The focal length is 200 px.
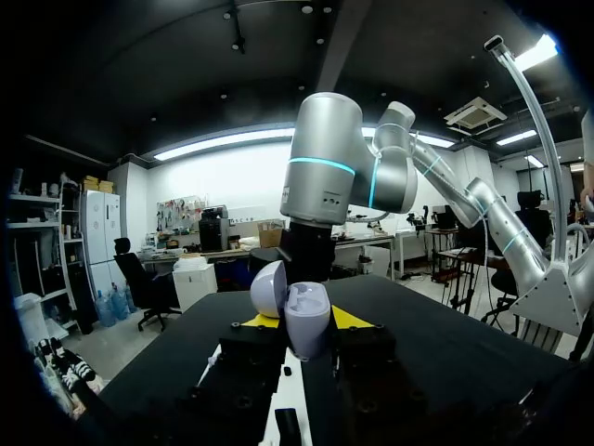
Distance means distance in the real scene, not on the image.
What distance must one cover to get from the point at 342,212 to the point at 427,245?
12.146ft

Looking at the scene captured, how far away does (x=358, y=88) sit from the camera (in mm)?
2544

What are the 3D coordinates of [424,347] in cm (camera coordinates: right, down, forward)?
(19.4, 19.4, 25.1)

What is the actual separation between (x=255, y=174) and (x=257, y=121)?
3.238ft

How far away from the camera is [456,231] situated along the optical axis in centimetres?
205.4

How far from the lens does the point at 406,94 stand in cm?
257.0

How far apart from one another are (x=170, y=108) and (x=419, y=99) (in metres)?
4.46

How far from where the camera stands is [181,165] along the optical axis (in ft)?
9.67

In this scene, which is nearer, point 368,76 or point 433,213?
point 368,76

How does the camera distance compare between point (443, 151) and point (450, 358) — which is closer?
point (450, 358)

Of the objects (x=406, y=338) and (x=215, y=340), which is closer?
(x=406, y=338)

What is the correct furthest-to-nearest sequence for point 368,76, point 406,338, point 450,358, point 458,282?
point 368,76 > point 458,282 > point 406,338 > point 450,358

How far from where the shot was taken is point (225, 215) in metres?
2.75

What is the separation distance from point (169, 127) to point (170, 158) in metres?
0.63

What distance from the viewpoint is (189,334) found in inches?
13.78

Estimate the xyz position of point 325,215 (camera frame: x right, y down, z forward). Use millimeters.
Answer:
(18, -23, 242)

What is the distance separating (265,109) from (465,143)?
14.347ft

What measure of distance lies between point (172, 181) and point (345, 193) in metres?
3.87

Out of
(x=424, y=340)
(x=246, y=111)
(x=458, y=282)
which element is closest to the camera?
(x=424, y=340)

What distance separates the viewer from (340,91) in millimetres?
2612

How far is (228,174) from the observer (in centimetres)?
303.4

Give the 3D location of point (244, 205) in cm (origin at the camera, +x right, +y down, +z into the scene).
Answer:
(-107.3, -45.9, 304.2)

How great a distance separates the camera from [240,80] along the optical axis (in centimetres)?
208.9
